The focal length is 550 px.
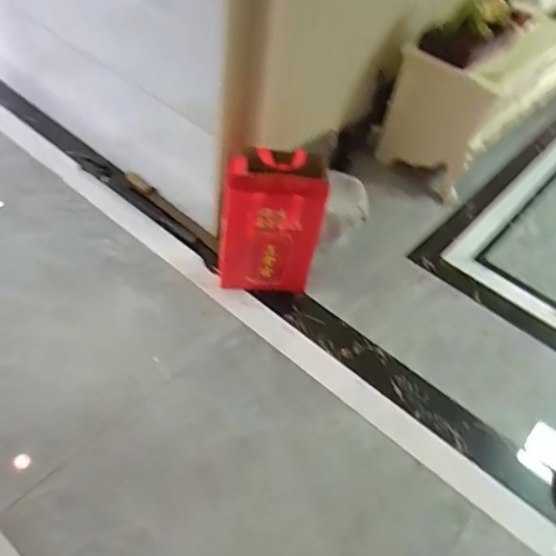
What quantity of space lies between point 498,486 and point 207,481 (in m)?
0.776

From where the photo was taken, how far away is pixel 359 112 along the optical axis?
2527mm

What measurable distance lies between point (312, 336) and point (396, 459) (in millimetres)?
463

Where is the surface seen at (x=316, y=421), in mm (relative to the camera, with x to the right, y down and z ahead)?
(99, 374, 1434)

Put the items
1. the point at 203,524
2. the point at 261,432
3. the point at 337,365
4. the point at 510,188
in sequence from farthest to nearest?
the point at 510,188, the point at 337,365, the point at 261,432, the point at 203,524

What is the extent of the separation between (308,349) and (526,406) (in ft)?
2.264

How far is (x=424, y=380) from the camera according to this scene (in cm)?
172.6

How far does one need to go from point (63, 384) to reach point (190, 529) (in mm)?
645

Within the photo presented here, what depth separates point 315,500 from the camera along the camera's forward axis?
4.456 feet

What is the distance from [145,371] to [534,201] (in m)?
1.897

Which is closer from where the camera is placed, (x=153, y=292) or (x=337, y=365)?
(x=337, y=365)

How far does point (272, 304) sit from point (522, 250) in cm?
107.7

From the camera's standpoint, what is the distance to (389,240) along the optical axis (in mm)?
2119

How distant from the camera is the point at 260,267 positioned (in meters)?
1.753

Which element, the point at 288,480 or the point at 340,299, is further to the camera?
the point at 340,299

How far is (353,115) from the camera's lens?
2.508m

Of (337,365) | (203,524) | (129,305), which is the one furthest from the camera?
(129,305)

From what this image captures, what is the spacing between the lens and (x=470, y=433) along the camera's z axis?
161.0 cm

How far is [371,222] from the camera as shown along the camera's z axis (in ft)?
7.121

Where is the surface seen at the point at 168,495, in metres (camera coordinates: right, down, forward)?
(-0.260, 0.516, 1.308)

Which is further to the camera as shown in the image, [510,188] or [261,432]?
[510,188]

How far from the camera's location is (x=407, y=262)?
205.7cm

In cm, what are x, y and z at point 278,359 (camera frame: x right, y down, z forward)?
(0.1, 24.6, 167.1)
